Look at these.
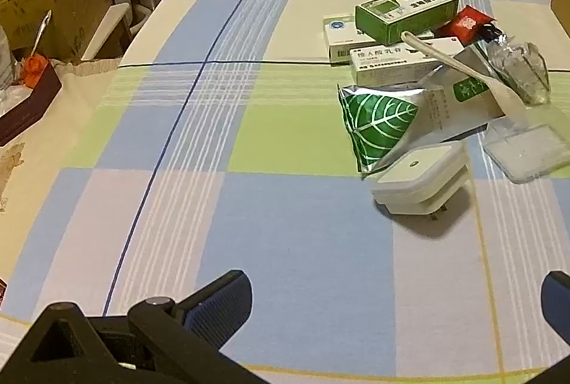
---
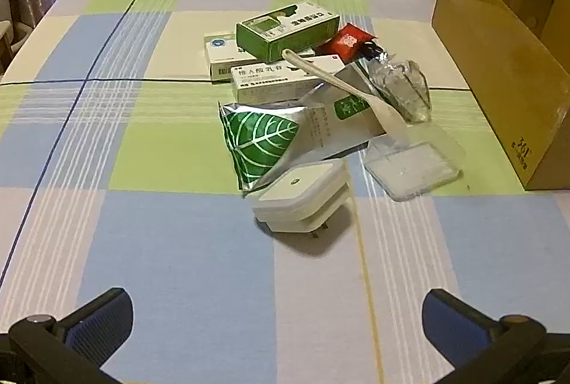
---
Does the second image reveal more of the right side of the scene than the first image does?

yes

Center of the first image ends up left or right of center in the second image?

left

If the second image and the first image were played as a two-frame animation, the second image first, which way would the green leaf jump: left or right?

right

